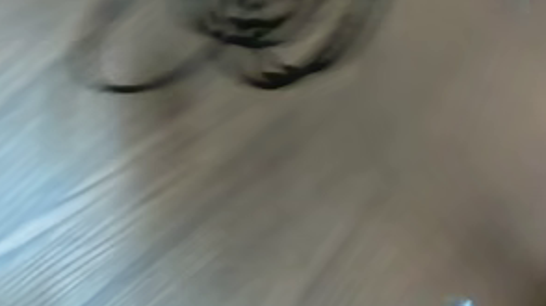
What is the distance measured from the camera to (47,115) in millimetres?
445

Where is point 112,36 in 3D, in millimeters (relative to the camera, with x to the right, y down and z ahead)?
(-133, -97, 483)

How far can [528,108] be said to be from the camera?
68.4 centimetres

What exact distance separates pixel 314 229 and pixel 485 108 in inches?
9.56

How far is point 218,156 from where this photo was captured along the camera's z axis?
0.506 metres

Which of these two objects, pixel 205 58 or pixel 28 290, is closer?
pixel 28 290

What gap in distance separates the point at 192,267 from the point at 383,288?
179mm

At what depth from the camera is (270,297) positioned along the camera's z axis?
50.2 cm

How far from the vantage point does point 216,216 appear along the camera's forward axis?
0.494 meters

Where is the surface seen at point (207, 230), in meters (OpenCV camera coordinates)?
(-0.054, 0.063, 0.488)

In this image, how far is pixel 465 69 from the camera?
65.5cm

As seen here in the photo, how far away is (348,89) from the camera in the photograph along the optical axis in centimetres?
58.1

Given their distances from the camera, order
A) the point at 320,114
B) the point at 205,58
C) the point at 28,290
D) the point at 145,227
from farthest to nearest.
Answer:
the point at 320,114, the point at 205,58, the point at 145,227, the point at 28,290

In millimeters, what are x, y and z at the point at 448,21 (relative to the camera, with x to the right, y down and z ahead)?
(178, -137, 658)

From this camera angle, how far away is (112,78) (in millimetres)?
475

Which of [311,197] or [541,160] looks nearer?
[311,197]

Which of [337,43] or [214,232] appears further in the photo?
[337,43]

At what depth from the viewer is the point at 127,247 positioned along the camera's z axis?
17.88 inches

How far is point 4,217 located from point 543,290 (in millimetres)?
513

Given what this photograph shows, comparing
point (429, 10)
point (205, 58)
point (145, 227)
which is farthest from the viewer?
point (429, 10)

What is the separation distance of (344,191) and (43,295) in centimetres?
27.4

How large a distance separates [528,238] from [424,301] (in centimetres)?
14.6

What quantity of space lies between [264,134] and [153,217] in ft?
0.410
